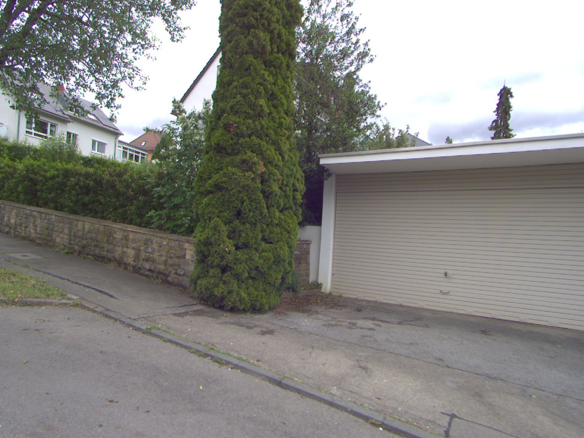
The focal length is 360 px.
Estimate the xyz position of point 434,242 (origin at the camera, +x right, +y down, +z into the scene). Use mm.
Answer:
(3170, 519, 8106)

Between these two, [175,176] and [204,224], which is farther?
[175,176]

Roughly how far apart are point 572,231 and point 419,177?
300 centimetres

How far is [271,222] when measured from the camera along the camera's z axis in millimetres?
6300

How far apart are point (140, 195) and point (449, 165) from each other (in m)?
6.72

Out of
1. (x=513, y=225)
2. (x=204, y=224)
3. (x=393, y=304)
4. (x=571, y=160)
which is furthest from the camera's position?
(x=393, y=304)

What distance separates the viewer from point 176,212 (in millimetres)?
7249

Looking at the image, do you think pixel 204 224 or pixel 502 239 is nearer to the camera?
pixel 204 224

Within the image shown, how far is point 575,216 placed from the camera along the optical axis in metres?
6.90

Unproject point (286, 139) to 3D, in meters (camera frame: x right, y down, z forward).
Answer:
(-0.10, -1.36, 6.44)

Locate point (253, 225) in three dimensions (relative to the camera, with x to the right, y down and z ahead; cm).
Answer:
(-67, 10, 617)

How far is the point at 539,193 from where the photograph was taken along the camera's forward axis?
23.6 ft

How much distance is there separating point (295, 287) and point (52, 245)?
21.4ft

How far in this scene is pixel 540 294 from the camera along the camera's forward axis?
7085 millimetres

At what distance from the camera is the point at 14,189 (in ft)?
36.2

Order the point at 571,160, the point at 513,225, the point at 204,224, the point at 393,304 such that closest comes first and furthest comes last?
1. the point at 204,224
2. the point at 571,160
3. the point at 513,225
4. the point at 393,304

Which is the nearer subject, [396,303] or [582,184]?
[582,184]

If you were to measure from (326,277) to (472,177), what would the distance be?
4.02 metres

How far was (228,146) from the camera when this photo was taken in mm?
5948

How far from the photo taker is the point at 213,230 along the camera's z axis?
231 inches

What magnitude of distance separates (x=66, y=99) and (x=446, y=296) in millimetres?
9198

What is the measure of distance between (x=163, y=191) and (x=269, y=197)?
246 cm

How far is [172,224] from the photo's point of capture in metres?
7.32
